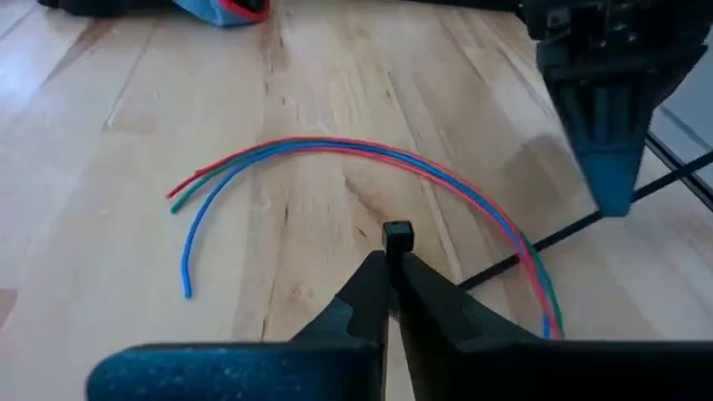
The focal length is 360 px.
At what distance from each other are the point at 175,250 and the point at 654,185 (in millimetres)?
309

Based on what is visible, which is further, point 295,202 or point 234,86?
point 234,86

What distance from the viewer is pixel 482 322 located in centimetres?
6.4

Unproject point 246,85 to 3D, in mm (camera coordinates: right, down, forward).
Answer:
(-83, -87, 265)

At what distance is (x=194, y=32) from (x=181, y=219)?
0.20 meters

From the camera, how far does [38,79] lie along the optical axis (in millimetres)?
236

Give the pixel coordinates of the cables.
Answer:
(370, 153)

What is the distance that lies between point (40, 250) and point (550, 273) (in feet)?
0.81

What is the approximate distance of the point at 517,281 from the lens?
0.18 meters

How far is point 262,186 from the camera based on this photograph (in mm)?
202

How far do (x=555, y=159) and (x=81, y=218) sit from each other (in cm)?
29.1

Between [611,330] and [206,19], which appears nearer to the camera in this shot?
[611,330]

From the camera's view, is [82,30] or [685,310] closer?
[685,310]

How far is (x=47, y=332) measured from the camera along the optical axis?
5.44 inches

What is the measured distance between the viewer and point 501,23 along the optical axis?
0.42 meters

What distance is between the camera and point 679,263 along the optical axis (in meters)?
0.21

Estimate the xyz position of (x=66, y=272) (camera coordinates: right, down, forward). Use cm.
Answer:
(-12.7, 3.0, 15.4)

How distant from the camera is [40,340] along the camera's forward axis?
136mm
